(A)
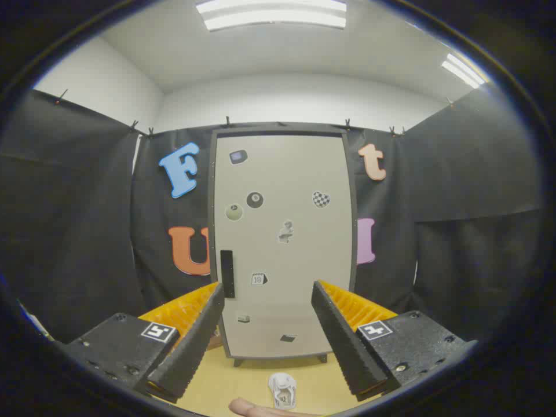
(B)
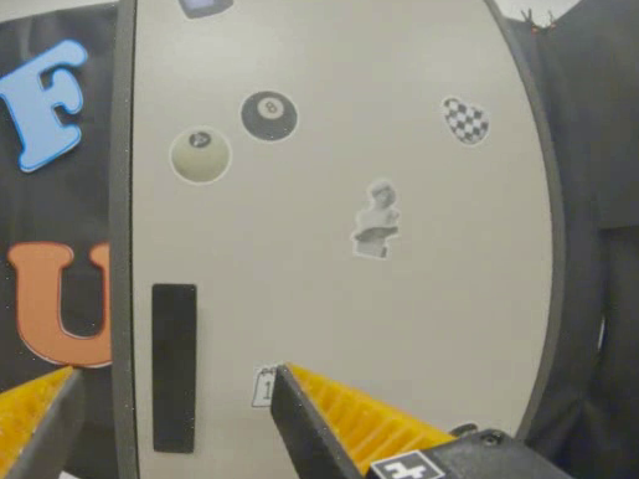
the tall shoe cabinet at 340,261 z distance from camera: 325 mm
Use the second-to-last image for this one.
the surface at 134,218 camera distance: 876 mm
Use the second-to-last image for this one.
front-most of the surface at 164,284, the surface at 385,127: the surface at 164,284
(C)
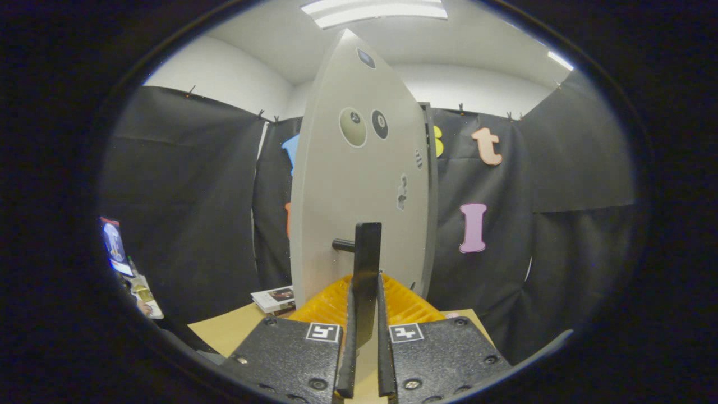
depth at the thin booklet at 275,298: 641 mm
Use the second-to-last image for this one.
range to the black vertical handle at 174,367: 294 mm
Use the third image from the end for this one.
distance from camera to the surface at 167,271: 866 mm
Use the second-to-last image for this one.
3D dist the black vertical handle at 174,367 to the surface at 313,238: 163 mm
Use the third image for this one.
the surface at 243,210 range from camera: 942 mm
